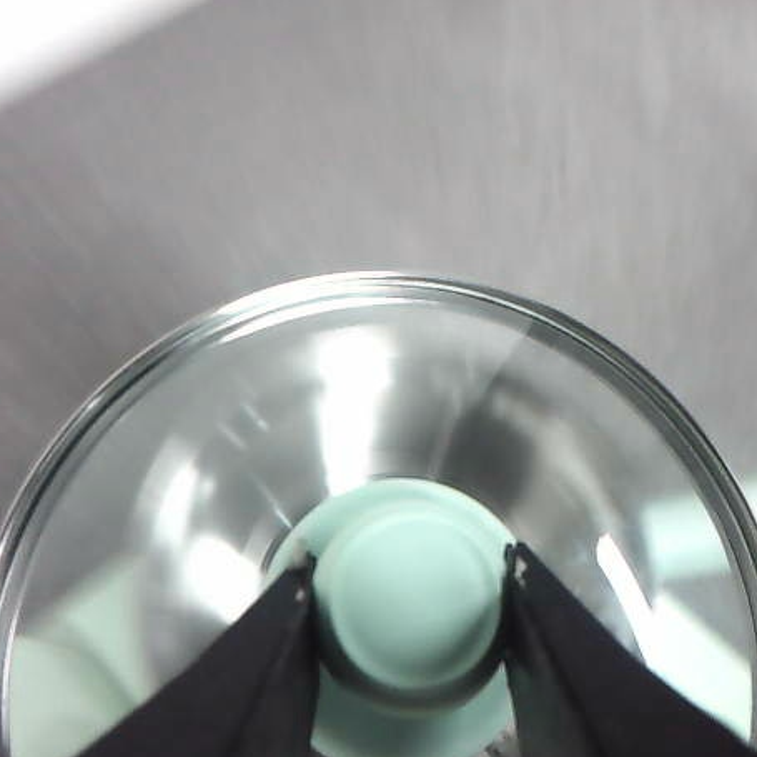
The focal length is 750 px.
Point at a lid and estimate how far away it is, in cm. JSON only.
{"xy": [263, 418], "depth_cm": 17.8}
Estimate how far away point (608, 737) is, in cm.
7.3
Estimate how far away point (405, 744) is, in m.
0.114
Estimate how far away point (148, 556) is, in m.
0.170
